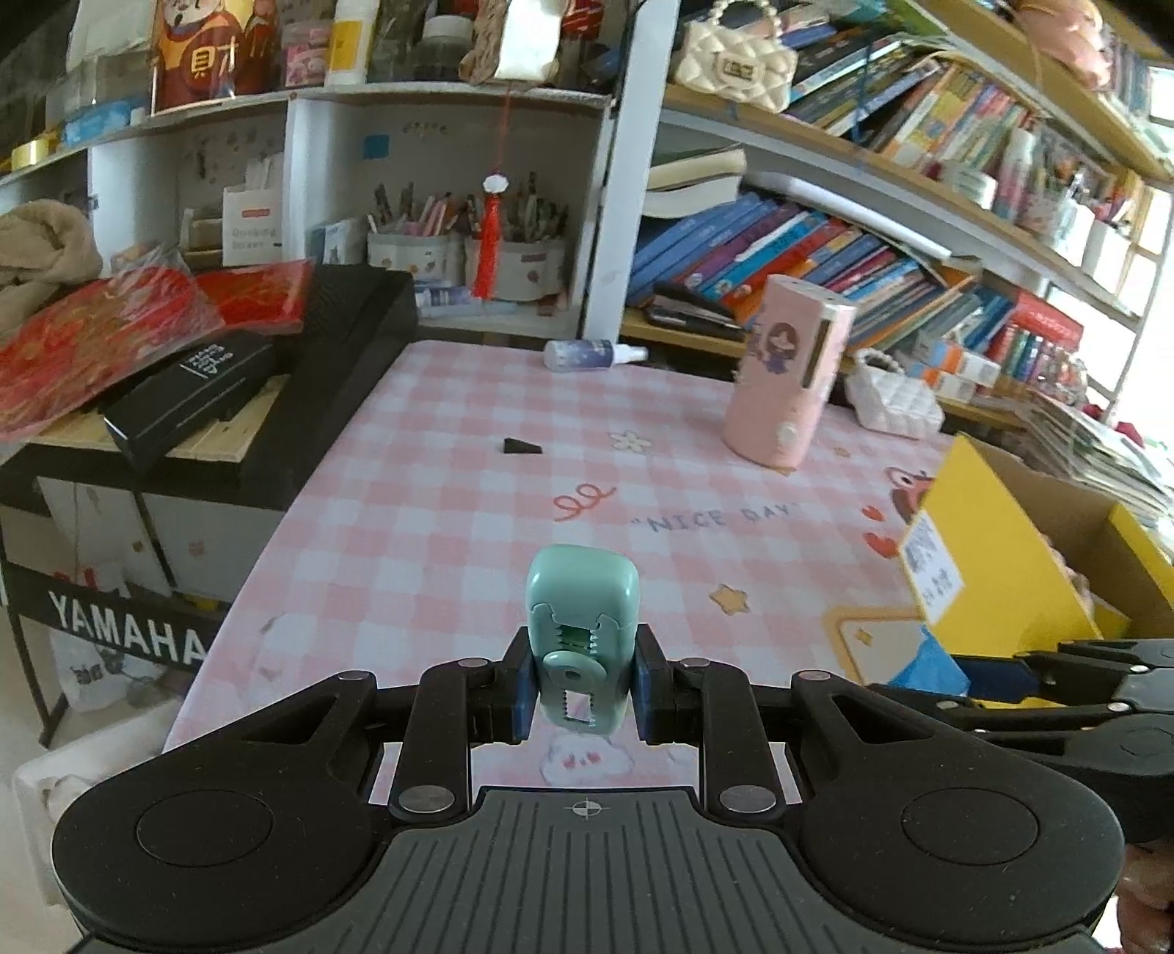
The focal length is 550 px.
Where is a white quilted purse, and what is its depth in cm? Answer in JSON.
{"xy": [890, 402], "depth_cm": 58.7}
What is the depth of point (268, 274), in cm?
51.8
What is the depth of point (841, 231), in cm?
61.1
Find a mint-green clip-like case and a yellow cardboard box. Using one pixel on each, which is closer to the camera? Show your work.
Mint-green clip-like case: at (580, 591), depth ≈ 10.7 cm
Yellow cardboard box: at (992, 591), depth ≈ 27.7 cm
Depths: 10.7 < 27.7
Closer to the camera: mint-green clip-like case
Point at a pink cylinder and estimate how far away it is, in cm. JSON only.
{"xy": [797, 343], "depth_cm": 41.9}
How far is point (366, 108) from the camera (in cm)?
64.5
